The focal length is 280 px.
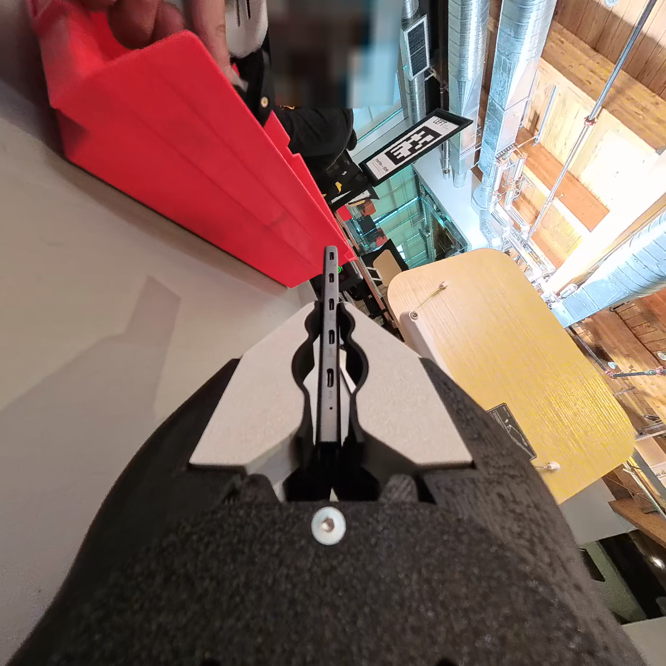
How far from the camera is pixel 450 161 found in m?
4.959

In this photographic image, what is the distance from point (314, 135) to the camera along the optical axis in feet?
3.328

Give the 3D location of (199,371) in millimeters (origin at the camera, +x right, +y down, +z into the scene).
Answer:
(-83, 24, 174)

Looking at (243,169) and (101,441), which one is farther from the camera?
(243,169)

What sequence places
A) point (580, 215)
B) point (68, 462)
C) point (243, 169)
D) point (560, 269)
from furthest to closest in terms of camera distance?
1. point (560, 269)
2. point (580, 215)
3. point (243, 169)
4. point (68, 462)

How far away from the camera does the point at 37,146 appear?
0.150m

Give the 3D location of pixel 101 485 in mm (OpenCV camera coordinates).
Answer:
(-85, 56, 103)

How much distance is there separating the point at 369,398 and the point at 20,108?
24.0 centimetres

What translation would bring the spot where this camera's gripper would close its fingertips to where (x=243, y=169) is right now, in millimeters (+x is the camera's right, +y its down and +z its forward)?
(-63, -102, 48)

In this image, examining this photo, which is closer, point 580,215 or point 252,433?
point 252,433

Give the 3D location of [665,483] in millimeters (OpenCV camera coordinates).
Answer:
(4470, 2024, 3753)

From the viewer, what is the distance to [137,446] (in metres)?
0.120

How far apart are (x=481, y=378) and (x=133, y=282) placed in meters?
0.386

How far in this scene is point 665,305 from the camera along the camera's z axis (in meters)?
3.018

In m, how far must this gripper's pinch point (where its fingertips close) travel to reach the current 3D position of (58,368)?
0.118

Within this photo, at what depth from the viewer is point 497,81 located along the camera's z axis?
302.9 centimetres

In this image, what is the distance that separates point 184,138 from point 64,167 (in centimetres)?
6.8

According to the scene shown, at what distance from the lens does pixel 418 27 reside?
3.875 metres

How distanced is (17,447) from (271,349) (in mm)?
85

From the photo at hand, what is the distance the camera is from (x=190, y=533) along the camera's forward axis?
0.159 feet

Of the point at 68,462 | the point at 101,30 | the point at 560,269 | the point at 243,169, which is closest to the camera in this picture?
the point at 68,462

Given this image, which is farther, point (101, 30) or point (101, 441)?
point (101, 30)

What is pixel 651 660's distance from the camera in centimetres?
396.9

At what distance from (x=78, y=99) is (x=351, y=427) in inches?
7.88

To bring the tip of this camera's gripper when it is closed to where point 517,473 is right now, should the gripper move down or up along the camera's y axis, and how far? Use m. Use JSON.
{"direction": "down", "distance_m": 0.046}

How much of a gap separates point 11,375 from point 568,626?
15.6 centimetres

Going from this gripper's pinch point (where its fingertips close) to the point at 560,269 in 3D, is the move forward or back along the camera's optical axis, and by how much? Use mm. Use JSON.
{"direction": "forward", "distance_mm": 3675}
